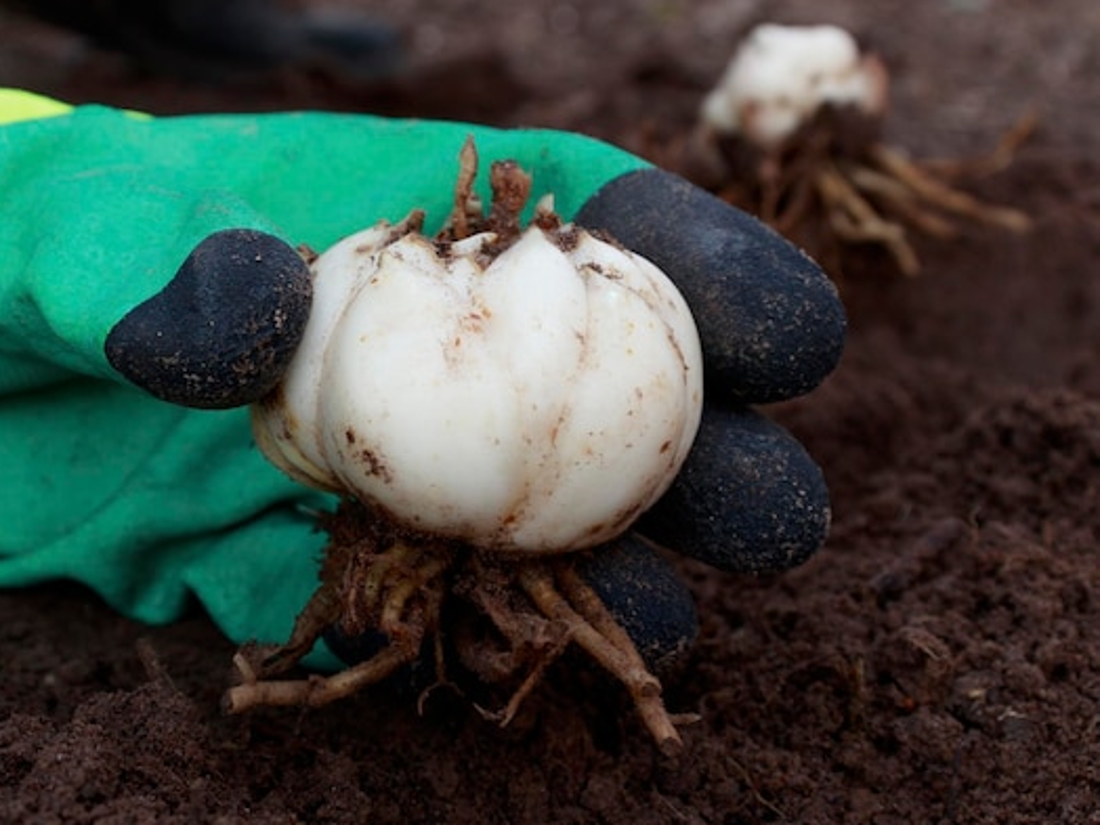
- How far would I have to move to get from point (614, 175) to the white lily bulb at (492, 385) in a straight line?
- Approx. 8.0 centimetres
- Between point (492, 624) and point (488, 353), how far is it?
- Approx. 5.5 centimetres
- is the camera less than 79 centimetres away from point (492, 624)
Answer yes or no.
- Yes
